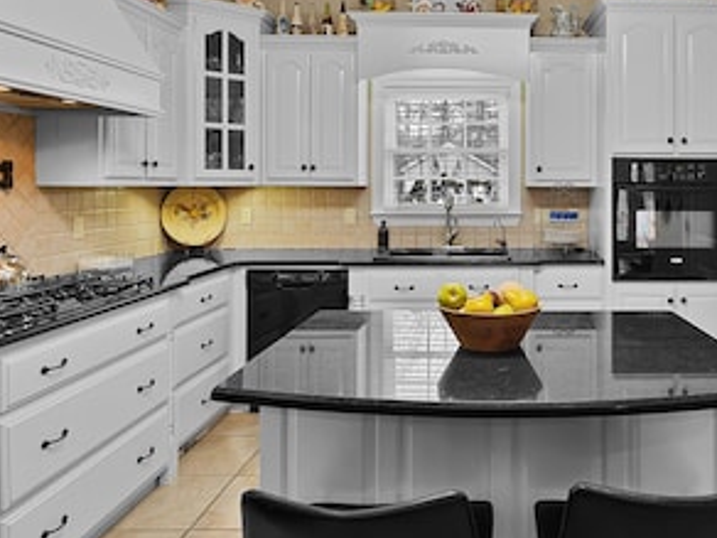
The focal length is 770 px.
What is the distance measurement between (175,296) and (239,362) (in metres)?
0.99

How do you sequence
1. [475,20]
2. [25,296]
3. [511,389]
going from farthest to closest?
[475,20], [25,296], [511,389]

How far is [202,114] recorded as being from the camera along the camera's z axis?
4.59 metres

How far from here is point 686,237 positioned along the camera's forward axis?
4.18m

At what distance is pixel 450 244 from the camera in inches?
196

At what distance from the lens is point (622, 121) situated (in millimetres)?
4176

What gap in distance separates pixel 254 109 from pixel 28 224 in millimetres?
1505

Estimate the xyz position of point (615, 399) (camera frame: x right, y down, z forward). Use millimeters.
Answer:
(541, 273, 1598)

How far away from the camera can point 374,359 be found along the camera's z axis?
6.76 feet

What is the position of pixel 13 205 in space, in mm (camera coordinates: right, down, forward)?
(-1484, -303, 3715)

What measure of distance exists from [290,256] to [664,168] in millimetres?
2303

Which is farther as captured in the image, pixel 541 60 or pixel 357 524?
pixel 541 60

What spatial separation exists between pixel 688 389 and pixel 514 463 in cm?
47

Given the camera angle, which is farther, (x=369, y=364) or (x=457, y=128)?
(x=457, y=128)

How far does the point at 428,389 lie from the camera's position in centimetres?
175

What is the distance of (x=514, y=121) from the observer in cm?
459

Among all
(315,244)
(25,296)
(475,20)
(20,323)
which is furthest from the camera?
(315,244)

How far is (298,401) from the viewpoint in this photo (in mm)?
1695

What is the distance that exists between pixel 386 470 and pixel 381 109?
10.2 feet

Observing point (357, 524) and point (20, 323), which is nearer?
point (357, 524)

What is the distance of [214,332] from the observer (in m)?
4.40

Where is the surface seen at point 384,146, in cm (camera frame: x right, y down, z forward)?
(17, -76, 472)

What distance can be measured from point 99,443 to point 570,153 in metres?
2.93
